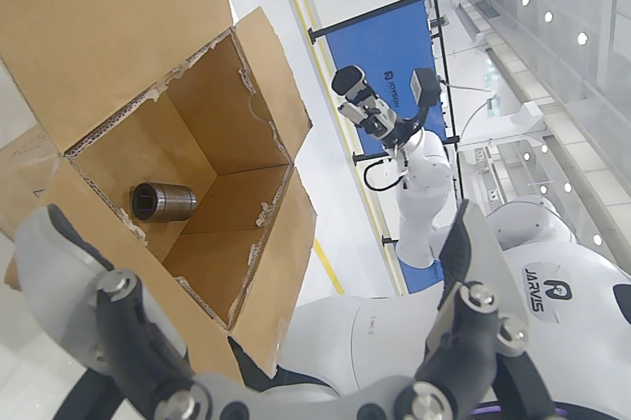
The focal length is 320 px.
(1) Turning the photo upside down by spinning it 180 degrees, on which side would the cardboard box at (107,19) appear, left or right?
a: right b: left
Solution: a
(2) Laying a cloth over one half of the frame, left or right, which half leaves the cylinder at (152,201) covered?
a: left b: right
Solution: a
(3) Which half of the picture would contain the cardboard box at (107,19), right or left, after a flip that keeps the left and right edges where they are?
a: left b: right
Solution: a
